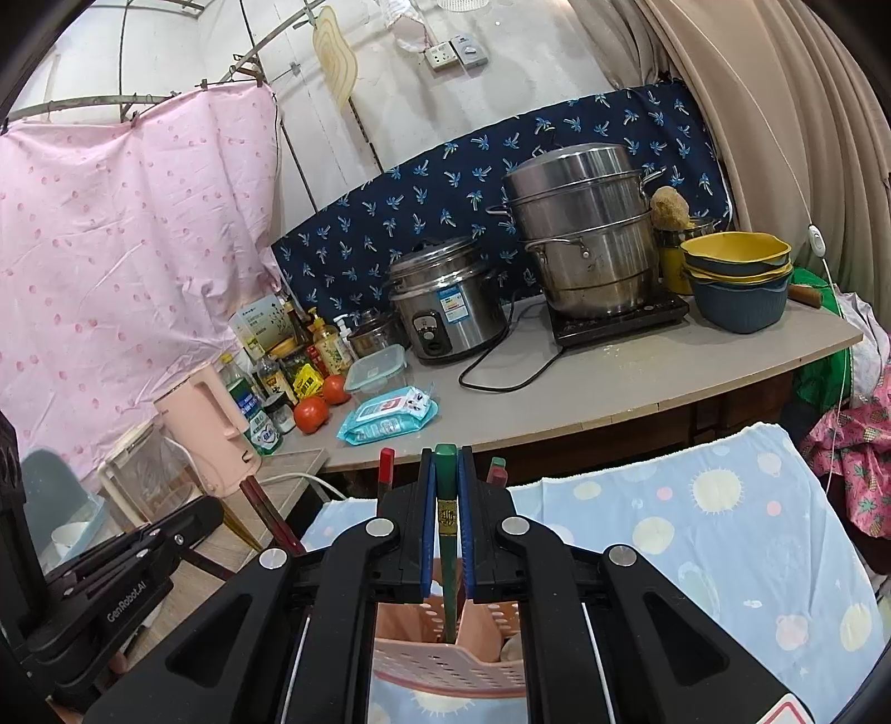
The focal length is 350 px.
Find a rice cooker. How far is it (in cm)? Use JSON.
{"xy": [444, 295], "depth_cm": 73.0}
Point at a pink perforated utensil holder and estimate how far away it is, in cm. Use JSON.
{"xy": [410, 654], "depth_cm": 15.6}
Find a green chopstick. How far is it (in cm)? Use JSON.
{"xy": [444, 476], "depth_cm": 10.7}
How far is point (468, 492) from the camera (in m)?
0.093
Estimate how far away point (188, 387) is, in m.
0.514
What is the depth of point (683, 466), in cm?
33.2
